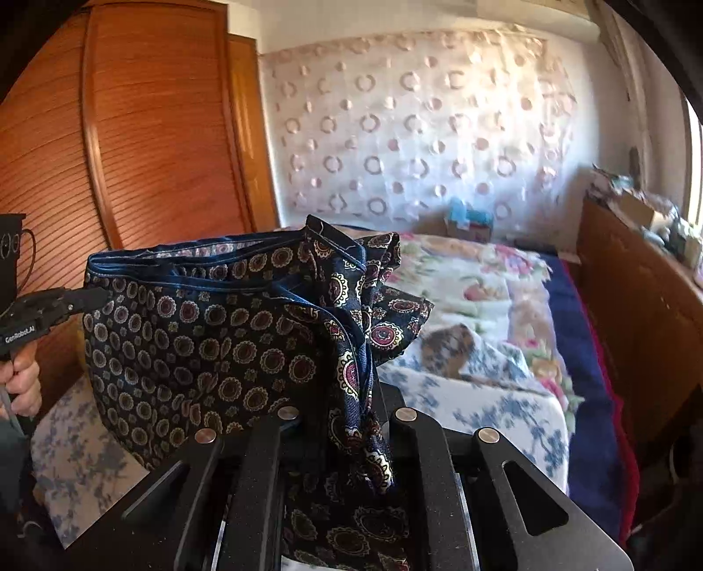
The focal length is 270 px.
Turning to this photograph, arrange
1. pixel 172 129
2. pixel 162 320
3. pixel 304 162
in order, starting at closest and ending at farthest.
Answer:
pixel 162 320, pixel 172 129, pixel 304 162

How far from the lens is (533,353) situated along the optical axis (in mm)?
592

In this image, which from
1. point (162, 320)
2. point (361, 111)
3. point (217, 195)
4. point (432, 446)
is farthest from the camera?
point (361, 111)

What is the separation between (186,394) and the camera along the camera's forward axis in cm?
15.1

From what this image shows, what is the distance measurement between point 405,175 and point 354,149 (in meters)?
0.414

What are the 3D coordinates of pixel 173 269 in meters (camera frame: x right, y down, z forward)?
(-0.122, -0.015, 0.166)

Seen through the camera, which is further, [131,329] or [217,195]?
[217,195]

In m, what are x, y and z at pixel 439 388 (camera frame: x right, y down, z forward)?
(0.105, 0.108, 0.274)

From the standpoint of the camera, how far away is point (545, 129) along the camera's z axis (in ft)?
3.712

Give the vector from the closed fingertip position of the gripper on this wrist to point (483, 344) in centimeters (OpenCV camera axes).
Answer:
(29.4, 7.6, 38.2)

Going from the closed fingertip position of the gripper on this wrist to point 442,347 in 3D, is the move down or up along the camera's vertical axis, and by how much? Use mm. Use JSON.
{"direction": "down", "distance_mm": 87}

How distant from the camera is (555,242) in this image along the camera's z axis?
4.876 ft

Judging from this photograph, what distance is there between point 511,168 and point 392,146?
83.3 centimetres

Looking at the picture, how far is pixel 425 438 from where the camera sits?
2.50 inches

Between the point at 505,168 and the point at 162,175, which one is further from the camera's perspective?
the point at 505,168

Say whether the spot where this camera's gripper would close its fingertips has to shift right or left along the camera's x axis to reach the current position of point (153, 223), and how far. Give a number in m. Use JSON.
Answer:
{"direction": "left", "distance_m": 0.712}

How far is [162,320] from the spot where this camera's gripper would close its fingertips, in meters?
0.132

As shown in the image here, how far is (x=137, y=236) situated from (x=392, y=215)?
165.2cm

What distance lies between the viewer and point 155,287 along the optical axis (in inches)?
6.36

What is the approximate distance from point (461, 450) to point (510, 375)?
0.496 m

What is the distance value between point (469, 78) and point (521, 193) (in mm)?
841

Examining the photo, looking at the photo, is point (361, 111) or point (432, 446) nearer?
point (432, 446)

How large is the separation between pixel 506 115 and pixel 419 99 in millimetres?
581

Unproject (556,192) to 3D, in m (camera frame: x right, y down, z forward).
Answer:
(1.423, -0.661, 1.313)

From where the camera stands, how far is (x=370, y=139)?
1683 millimetres

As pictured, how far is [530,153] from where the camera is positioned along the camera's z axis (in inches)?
49.99

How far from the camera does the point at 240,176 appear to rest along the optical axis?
116.7 cm
